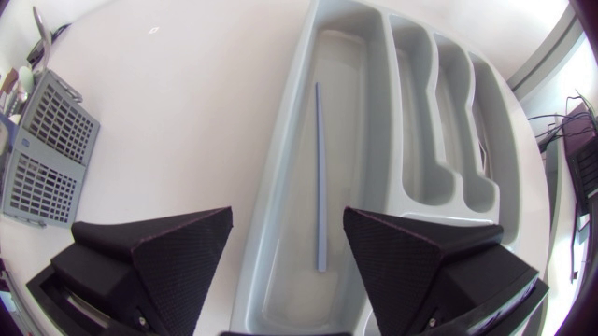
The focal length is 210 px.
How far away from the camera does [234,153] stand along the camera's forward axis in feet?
0.607

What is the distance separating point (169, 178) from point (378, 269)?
0.181m

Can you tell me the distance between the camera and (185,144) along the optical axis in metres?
0.186

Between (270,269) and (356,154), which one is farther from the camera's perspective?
(356,154)

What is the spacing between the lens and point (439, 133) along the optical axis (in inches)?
6.86

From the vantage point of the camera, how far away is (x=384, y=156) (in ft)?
0.477

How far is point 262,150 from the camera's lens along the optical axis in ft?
0.612

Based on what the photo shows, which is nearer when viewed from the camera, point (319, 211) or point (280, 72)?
point (319, 211)

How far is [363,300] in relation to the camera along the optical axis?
0.112 m

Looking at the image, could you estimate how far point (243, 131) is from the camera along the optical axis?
0.633ft

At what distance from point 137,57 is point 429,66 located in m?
0.396

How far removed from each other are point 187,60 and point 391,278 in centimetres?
29.1

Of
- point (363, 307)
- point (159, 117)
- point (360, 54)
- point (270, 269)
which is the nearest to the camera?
point (363, 307)

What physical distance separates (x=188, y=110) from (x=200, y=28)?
0.156 metres

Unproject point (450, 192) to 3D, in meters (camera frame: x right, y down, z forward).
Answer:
(0.127, 0.028, 0.132)

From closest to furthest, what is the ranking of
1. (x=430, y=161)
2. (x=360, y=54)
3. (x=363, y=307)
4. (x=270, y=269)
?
(x=363, y=307) < (x=270, y=269) < (x=430, y=161) < (x=360, y=54)

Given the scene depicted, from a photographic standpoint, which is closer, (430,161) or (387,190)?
(387,190)

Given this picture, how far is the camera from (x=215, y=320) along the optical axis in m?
0.131

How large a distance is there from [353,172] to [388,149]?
45 mm

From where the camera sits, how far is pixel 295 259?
15.4 centimetres

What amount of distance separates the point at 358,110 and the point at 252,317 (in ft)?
0.669

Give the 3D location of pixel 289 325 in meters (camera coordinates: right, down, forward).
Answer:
(-0.001, 0.133, 0.129)

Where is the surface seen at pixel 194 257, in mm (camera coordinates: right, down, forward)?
(-37, 39, 70)
